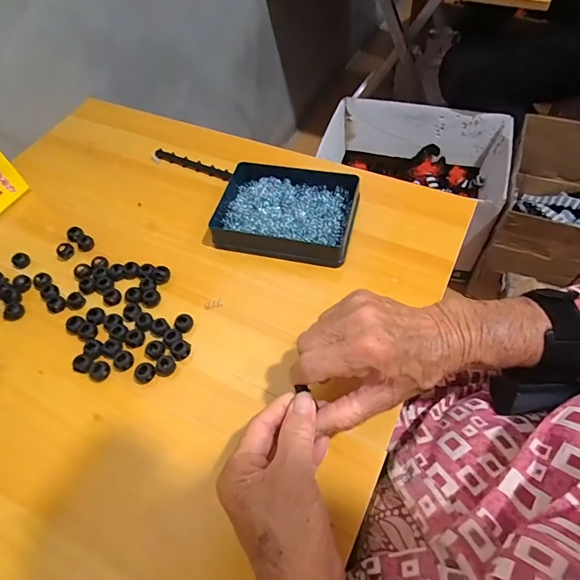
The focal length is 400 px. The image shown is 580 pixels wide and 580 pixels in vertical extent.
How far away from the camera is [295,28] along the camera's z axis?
1.512 meters

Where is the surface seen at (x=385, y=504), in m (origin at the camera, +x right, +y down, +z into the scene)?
(0.072, 0.161, 0.300)

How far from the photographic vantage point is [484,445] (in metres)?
0.286

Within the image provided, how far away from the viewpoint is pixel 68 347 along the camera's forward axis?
39.2 cm

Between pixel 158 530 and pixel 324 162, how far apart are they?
0.424m

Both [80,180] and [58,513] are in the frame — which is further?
[80,180]

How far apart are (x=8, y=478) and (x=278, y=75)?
3.561 feet

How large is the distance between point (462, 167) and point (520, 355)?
82.0 cm

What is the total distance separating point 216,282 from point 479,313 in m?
0.252

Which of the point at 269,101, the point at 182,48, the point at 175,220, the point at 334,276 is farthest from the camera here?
the point at 269,101

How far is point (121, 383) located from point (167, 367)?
0.046m

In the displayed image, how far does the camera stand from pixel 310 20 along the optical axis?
57.57 inches

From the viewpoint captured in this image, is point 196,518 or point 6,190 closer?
point 196,518

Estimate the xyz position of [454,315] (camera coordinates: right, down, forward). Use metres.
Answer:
(0.123, 0.019, 0.298)

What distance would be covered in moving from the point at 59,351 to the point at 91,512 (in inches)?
6.07

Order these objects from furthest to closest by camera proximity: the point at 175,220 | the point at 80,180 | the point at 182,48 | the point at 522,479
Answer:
1. the point at 182,48
2. the point at 80,180
3. the point at 175,220
4. the point at 522,479

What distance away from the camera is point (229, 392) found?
352 millimetres

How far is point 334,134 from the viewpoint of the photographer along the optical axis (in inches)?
39.99

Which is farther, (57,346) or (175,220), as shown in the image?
(175,220)

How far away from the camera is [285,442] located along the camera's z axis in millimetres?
259

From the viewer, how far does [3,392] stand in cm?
37.3

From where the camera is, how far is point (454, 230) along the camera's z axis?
1.414ft

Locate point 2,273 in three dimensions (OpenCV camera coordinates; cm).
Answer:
(-32.4, -1.8, 45.1)
